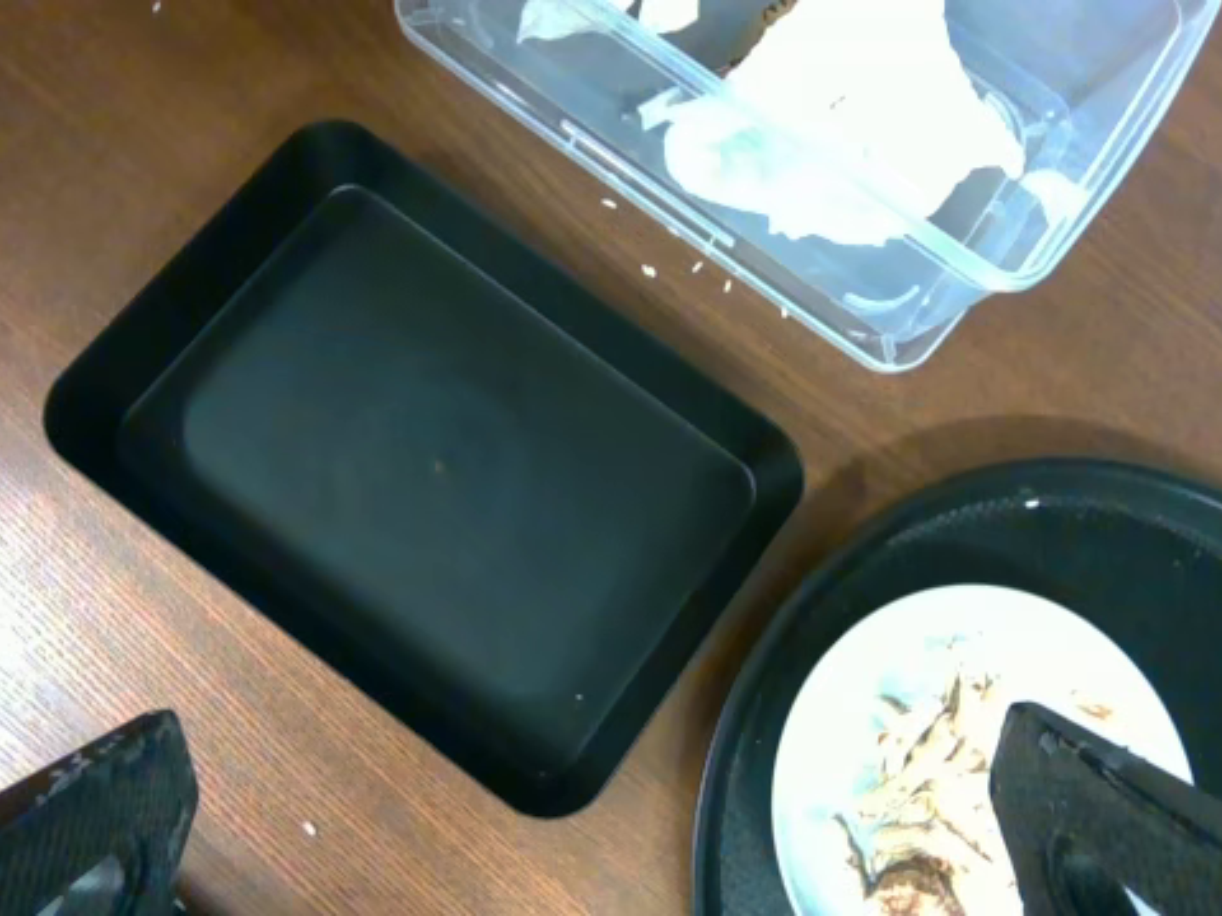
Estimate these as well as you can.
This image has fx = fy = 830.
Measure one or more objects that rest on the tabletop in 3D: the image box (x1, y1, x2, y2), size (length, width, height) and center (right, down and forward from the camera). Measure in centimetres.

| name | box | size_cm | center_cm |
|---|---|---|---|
| black rectangular tray | [46, 122, 802, 817] | [27.9, 19.7, 2.7] | [-7.5, -0.2, 36.3] |

